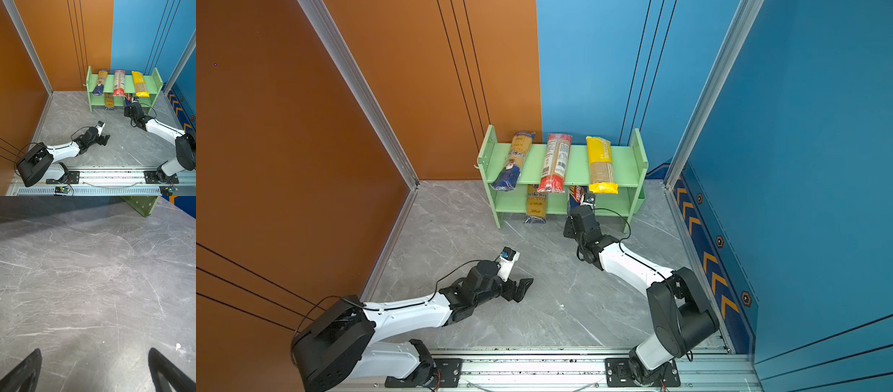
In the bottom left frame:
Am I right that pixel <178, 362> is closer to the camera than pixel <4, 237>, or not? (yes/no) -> yes
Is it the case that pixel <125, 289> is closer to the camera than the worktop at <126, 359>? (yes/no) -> no
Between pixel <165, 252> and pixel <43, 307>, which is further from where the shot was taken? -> pixel <165, 252>
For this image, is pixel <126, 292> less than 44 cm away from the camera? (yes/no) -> yes
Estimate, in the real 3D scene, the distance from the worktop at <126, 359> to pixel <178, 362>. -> 8.6 cm
